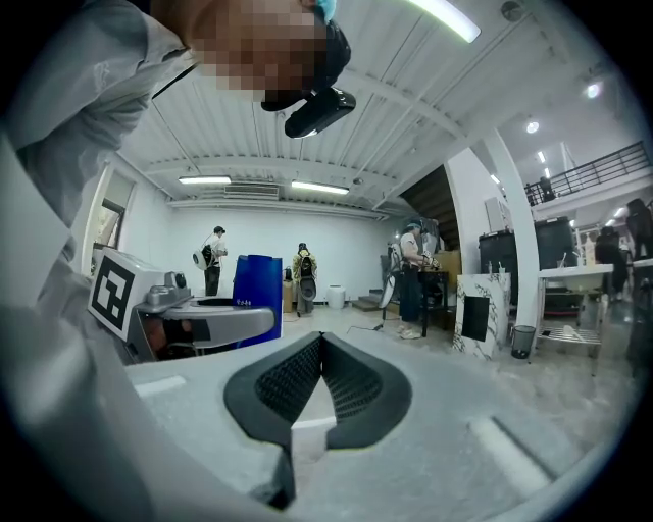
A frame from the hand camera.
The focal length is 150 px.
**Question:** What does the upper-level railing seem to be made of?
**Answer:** Dark metal.

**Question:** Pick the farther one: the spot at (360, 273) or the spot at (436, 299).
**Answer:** The spot at (360, 273).

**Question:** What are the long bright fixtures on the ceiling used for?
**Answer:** They are used to light the room.

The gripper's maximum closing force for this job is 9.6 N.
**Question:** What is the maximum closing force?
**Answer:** The maximum closing force is 9.6 N.

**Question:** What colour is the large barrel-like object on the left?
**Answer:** Blue.

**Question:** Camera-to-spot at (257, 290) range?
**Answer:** 0.5 feet.

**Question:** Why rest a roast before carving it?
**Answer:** Resting helps the meat keep its juices when it is cut.

